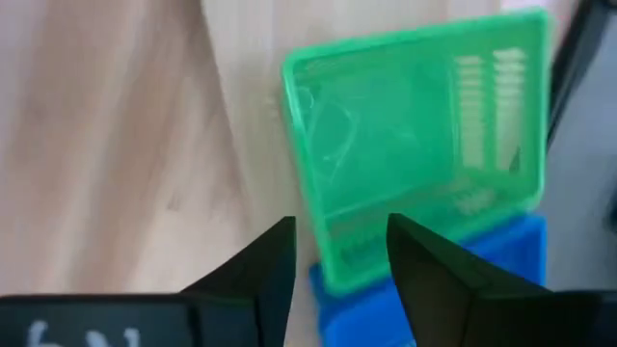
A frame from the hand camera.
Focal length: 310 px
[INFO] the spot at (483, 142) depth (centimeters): 26
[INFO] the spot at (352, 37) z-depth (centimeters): 21
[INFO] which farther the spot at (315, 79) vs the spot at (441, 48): spot at (441, 48)
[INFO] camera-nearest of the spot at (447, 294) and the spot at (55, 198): spot at (447, 294)
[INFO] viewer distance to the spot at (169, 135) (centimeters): 21
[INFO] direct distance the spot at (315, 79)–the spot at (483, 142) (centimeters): 16
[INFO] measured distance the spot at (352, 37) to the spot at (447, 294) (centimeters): 18
